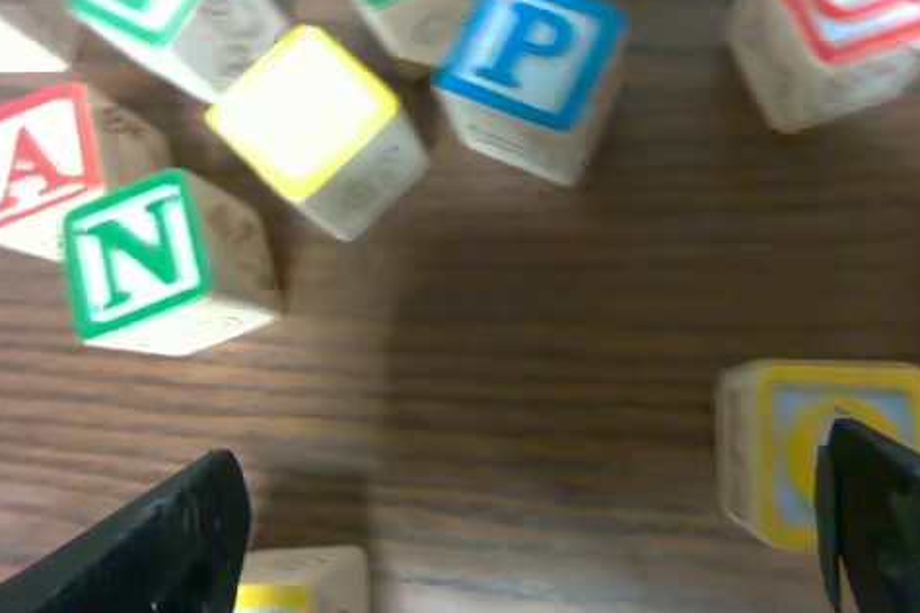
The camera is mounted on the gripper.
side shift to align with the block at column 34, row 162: left: 4.1 inches
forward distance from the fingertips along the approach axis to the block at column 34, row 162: 2.3 inches
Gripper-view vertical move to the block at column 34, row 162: up
